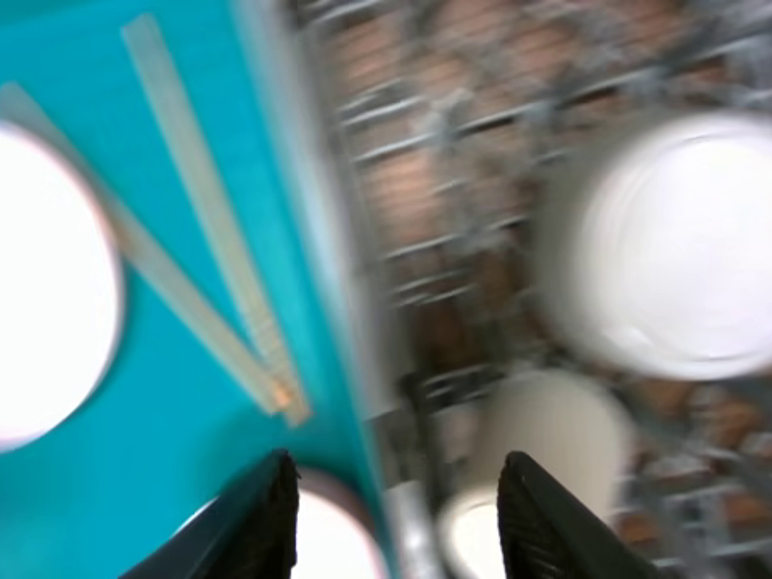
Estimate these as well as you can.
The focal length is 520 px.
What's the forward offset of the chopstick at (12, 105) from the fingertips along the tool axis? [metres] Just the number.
0.240

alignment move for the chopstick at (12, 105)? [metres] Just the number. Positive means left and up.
[0.223, 0.043]

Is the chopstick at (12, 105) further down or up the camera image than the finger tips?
up

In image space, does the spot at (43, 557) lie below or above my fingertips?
below

